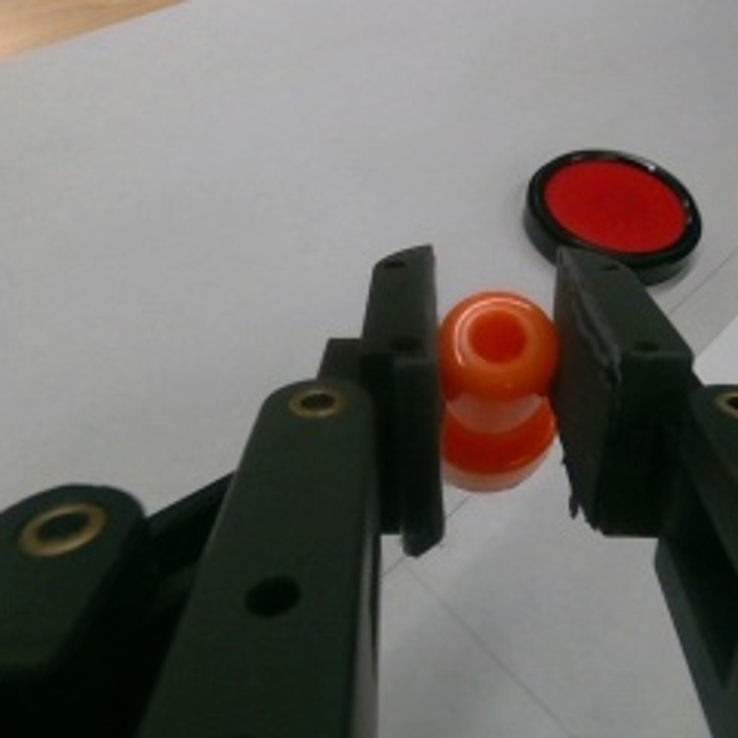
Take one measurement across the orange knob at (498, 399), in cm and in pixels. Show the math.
Real size ~ 3.3 cm
Opposite edges: (498, 293), (498, 487)
Size in pixels = 487 - 293 = 194 px
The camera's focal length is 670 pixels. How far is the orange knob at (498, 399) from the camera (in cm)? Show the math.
Distance from the camera = focal length * real size / size in pixels = 670 * 3.3 / 194 = 11.4 cm
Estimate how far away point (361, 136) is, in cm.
28.9
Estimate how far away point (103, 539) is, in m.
0.058
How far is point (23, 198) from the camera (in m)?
0.245
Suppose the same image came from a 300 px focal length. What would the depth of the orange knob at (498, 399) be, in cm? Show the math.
Distance from the camera = focal length * real size / size in pixels = 300 * 3.3 / 194 = 5.1 cm
